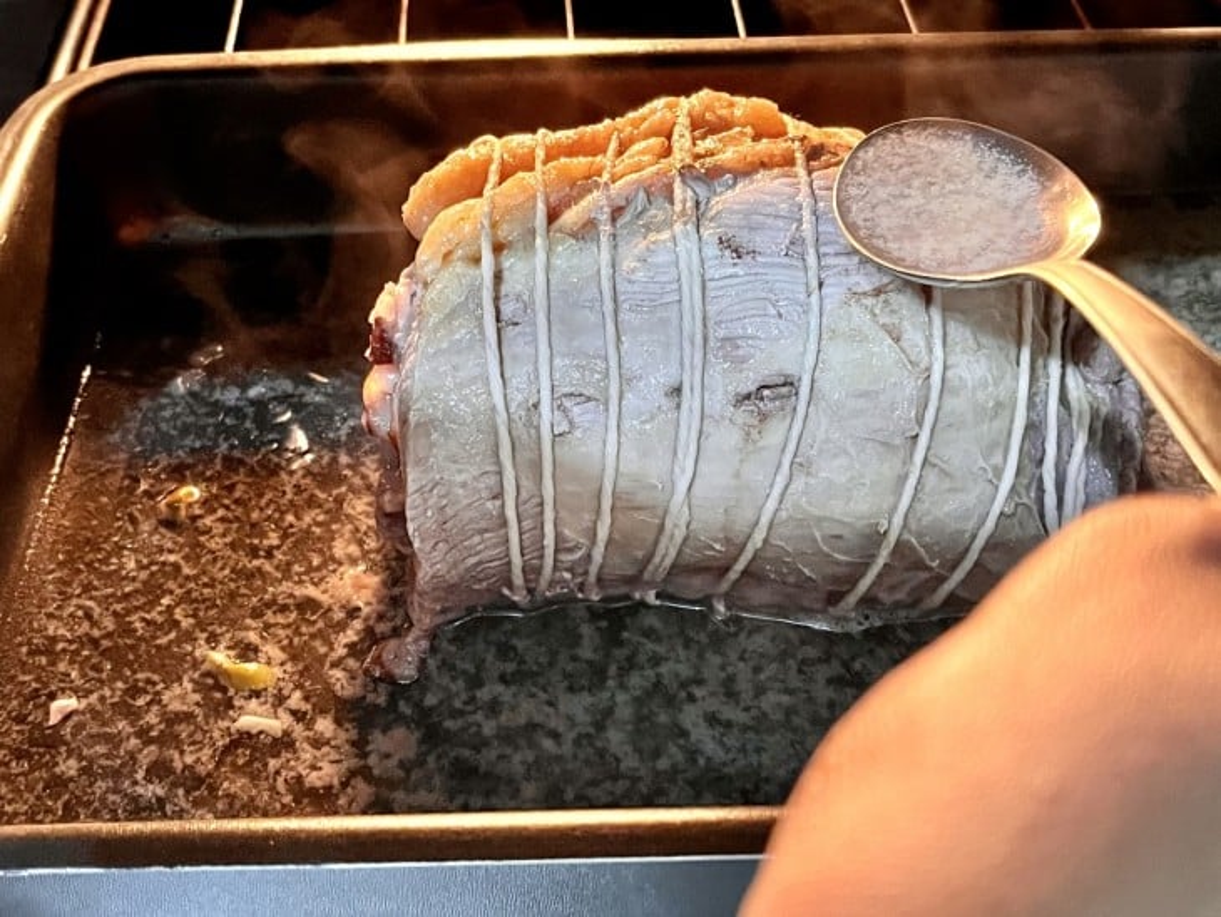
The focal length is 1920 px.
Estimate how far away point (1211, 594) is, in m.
0.28
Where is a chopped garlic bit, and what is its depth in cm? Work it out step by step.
Pixel: (240, 671)
Edge pixels: (204, 660), (273, 683)
Apparent size = √((273 − 204)² + (683 − 660)²) = 73 px
Physical size ≈ 1.9 cm
Depth = focal length × physical size / apparent size = 1920 × 1.9 / 73 = 50.0 cm
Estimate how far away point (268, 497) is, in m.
0.53
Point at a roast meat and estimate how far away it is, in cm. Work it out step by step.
Pixel: (713, 387)
Edge pixels: (372, 333), (1134, 454)
Apparent size = √((1134 − 372)² + (454 − 333)²) = 772 px
Physical size ≈ 18.3 cm
Depth = focal length × physical size / apparent size = 1920 × 18.3 / 772 = 45.5 cm
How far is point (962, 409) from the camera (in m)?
0.45
